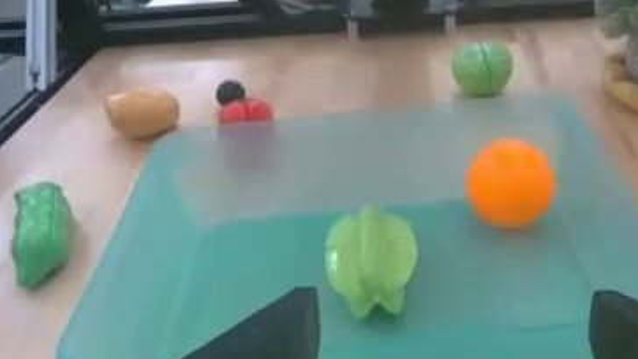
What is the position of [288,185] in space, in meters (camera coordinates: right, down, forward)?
(-0.019, 0.004, 0.380)

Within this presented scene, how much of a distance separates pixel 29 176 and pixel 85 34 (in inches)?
10.41

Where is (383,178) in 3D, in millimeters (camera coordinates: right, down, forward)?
(43, 0, 377)

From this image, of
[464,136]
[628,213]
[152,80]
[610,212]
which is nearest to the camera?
[628,213]

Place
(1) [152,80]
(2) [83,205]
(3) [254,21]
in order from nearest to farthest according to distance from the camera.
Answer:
(2) [83,205] < (1) [152,80] < (3) [254,21]

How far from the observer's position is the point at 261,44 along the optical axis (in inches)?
25.82

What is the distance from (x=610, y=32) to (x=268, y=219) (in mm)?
297

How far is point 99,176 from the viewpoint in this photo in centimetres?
47.3

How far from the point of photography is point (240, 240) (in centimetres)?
38.0

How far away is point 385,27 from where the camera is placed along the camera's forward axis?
63.5cm

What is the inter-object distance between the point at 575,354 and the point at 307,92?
0.38 metres

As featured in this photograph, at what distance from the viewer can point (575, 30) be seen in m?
0.58

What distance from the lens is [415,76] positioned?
54.2 cm

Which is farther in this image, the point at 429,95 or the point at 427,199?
the point at 429,95

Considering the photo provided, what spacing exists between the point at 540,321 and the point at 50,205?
1.029 ft

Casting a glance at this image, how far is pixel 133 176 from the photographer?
18.34 inches

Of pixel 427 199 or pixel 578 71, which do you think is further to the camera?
pixel 578 71

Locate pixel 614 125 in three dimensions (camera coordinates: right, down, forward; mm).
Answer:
(232, -43, 426)

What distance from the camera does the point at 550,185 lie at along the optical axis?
1.069ft

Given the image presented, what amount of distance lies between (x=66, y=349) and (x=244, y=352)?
0.603ft

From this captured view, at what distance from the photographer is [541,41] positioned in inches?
22.53

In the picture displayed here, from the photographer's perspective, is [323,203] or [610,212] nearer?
[610,212]

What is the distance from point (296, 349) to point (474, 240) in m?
0.28
